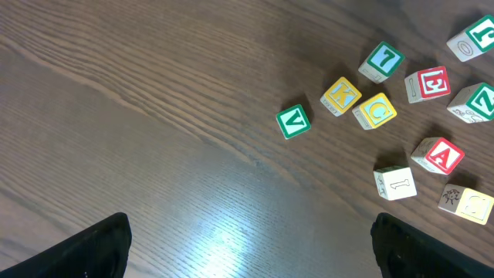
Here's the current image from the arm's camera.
Operator: Where does the cream cube at (x=394, y=177) sit laterally compared with the fingertips? (in inches)
Robot: right by 6.1
Operator: To center the gripper on the green-lettered cube at (x=292, y=119), go left or right?
Robot: right
Operator: What is the depth value of the green-lettered cube at (x=292, y=119)? (in inches) Leave out the unit.
Robot: 11.0
